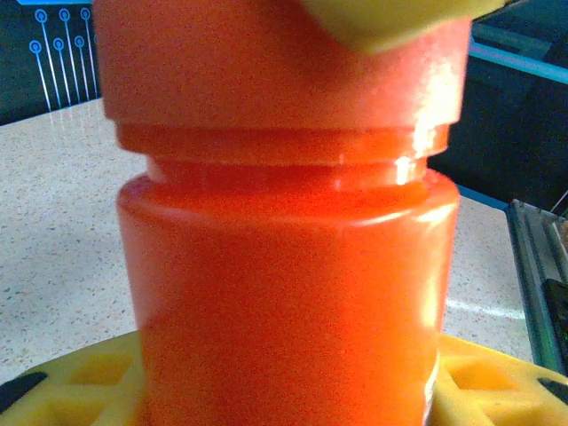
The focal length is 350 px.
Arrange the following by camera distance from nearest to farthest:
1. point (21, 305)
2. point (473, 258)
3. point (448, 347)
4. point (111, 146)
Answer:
point (448, 347)
point (21, 305)
point (473, 258)
point (111, 146)

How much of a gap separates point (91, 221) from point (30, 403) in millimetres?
355

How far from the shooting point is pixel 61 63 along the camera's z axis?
541mm

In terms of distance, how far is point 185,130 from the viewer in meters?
0.04

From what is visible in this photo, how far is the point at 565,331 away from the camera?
368mm

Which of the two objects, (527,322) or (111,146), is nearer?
(527,322)

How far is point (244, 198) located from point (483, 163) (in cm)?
66.7

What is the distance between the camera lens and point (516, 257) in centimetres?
48.2

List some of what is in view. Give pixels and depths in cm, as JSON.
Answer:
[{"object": "orange plastic cylindrical bottle", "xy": [284, 266], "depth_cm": 4.3}]

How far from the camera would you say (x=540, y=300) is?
1.351 feet

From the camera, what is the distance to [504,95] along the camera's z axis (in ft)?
1.77

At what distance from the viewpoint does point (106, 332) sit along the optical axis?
27.5cm

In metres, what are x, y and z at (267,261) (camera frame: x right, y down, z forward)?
(-0.002, 0.006, 0.042)

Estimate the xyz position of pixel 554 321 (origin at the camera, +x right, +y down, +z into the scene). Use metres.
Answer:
(0.303, 0.122, 0.383)

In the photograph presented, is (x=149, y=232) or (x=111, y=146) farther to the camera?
(x=111, y=146)

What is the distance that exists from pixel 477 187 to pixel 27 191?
68.6 centimetres

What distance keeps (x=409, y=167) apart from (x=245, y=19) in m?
0.03

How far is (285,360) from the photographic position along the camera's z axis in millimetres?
46
